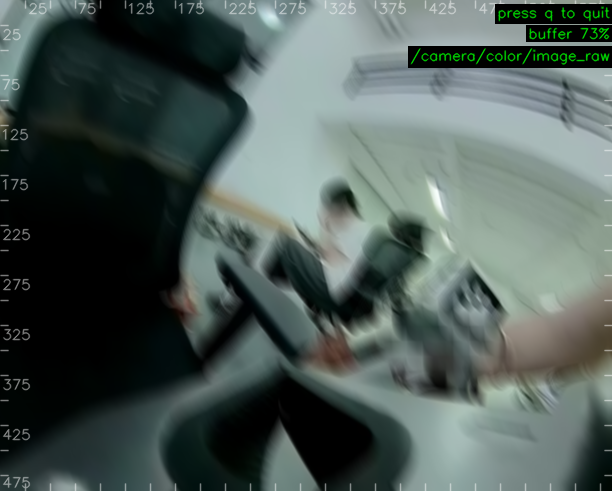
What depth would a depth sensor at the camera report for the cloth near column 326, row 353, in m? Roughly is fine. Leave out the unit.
0.19

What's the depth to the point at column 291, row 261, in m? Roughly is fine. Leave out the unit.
1.20

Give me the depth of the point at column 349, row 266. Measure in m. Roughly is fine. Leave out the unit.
1.20

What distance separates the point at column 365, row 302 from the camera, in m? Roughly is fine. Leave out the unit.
1.11

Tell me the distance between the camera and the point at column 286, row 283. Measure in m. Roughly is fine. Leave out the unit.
1.24

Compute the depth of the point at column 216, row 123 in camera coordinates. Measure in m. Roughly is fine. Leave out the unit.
0.42

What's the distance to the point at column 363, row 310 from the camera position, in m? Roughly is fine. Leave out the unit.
1.11

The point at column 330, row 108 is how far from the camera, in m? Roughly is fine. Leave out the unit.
3.04

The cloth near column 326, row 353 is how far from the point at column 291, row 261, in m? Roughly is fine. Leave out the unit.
1.02

